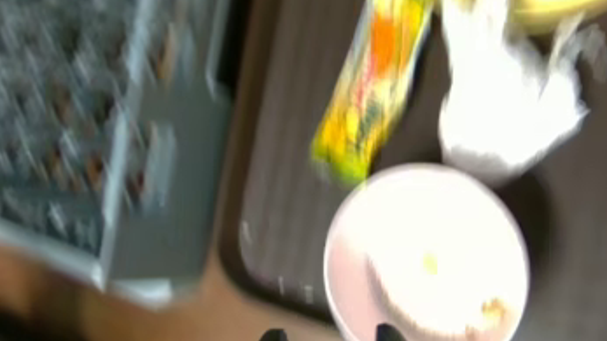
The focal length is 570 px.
point (443, 74) z-depth:
36.1cm
est. distance point (422, 303) to point (294, 13):
22.2cm
estimated depth of point (567, 56):
32.5cm
true distance point (466, 336) to point (443, 74):
16.2cm
camera depth of point (219, 208):
42.9cm
depth of point (422, 303):
35.4cm
depth of point (537, 270):
33.1cm
